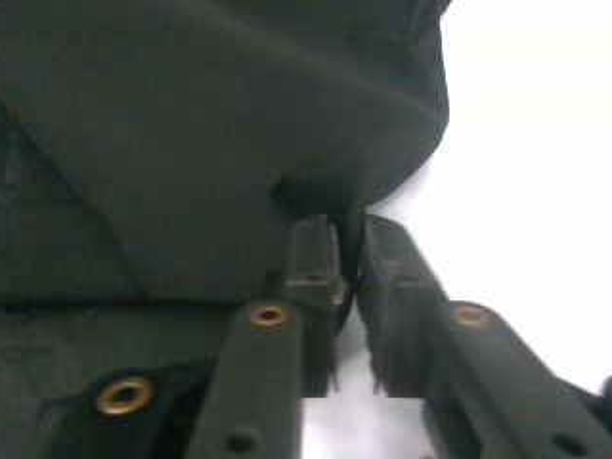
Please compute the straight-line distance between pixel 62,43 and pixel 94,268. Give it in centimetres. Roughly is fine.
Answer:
~9 centimetres
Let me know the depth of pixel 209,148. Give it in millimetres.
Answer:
~163 millimetres
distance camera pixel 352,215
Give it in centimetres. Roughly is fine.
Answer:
~13 centimetres
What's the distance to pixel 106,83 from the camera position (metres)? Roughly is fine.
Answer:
~0.17 metres
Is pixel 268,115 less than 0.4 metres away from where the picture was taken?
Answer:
Yes
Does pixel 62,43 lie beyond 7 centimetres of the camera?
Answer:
Yes
